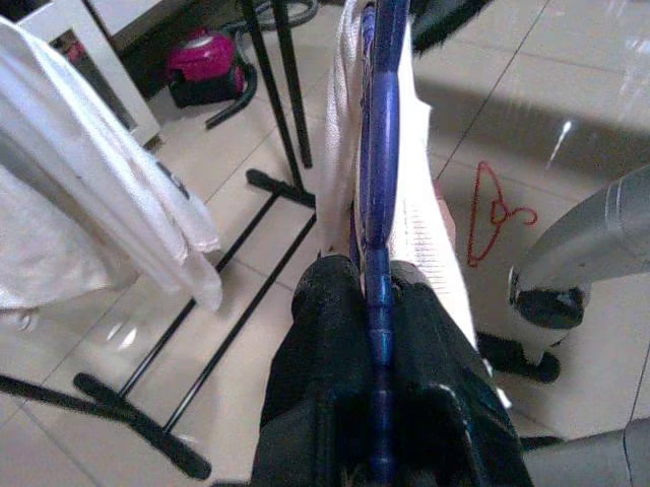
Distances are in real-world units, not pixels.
The distance separating pixel column 572, row 190 and pixel column 427, row 237 is roughly 113.6 cm.
The camera is separated from pixel column 89, row 63 by 103.6 cm.
Measured from the camera, pixel column 427, row 237 sits behind pixel column 383, row 296 by 3.9 cm.
The distance of pixel column 427, row 244 from pixel column 383, row 296 is about 4.3 cm.
In camera coordinates, pixel column 427, row 244 has a depth of 10.7 cm.
The depth gap between pixel column 385, row 15 and the farther pixel column 112, row 318 is 96.3 cm.
In camera coordinates, pixel column 572, row 190 has a depth of 106.1 cm.
